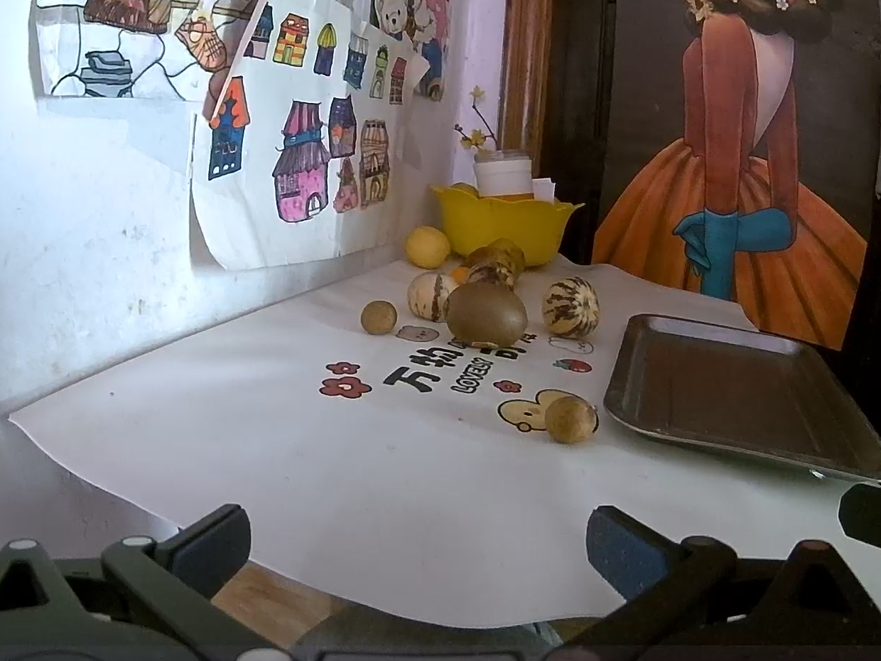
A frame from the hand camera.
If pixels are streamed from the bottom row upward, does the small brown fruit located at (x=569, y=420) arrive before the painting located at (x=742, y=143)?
yes
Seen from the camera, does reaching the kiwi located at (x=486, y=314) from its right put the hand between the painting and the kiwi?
yes
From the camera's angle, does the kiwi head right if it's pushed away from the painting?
no
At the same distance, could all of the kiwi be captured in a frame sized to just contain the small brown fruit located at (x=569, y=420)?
no
